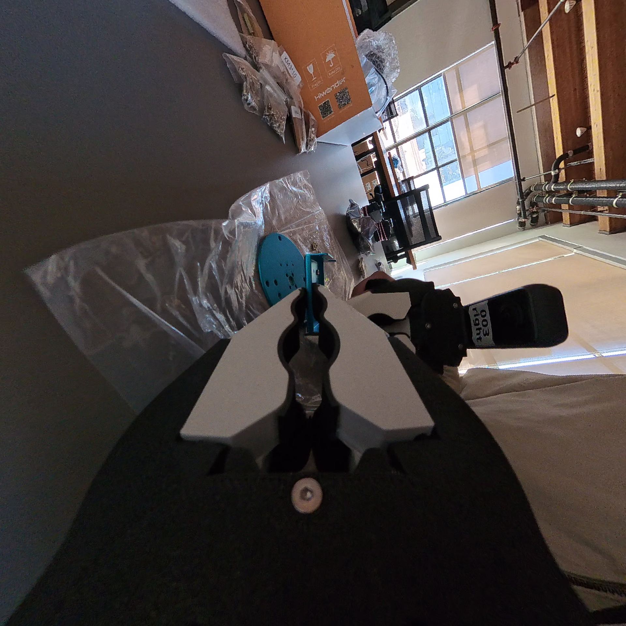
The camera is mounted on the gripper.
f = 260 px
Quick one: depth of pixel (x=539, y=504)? roughly 22.1 cm
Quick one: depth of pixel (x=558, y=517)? roughly 21.0 cm
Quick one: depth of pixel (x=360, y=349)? roughly 9.1 cm
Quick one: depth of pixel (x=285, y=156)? roughly 27.1 cm
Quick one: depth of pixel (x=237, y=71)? roughly 20.8 cm
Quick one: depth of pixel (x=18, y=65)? roughly 8.6 cm
